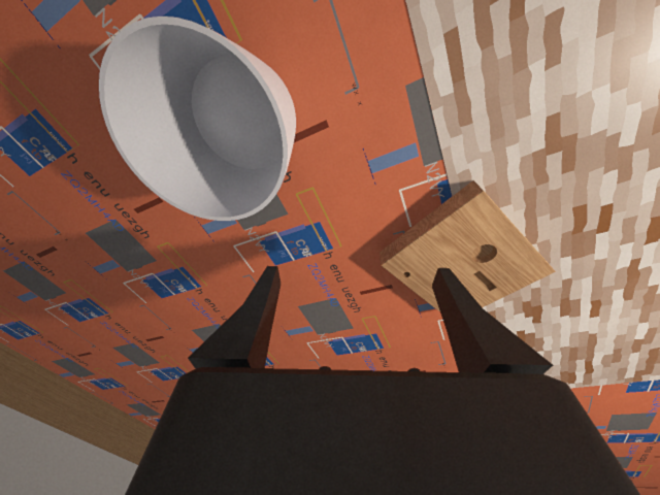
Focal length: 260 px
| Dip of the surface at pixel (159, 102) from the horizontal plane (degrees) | 81° |
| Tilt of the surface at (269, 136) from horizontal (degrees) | 0° |
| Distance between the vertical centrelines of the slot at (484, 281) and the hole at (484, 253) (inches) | 1.3 inches |
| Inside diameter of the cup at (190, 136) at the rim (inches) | 3.7 inches |
